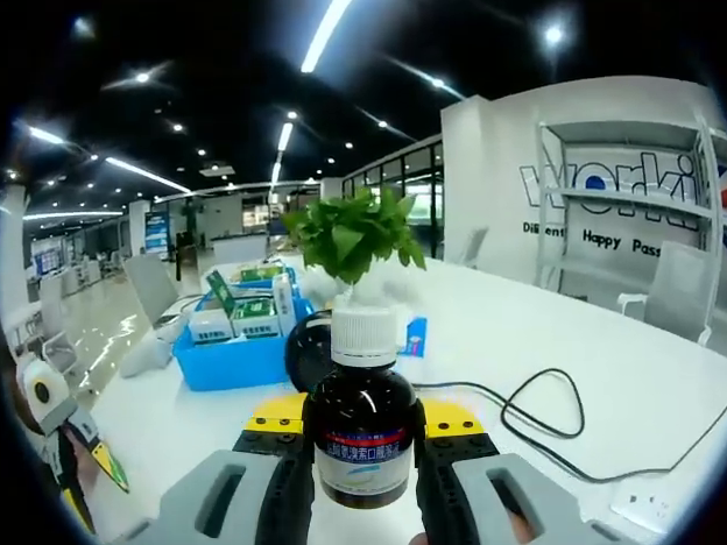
In this image, the depth of the held medicine bottle at pixel 362,441 is roughly 8 cm.
The point at 528,355 lies at roughly 33 cm from the camera.
In this image, the depth of the point at 298,80 is roughly 231 cm.
Of the two, the point at 436,182 and the point at 283,83, the farther is the point at 436,182.
Of the point at 431,418 and the point at 350,137, the one farther from the camera is the point at 350,137.
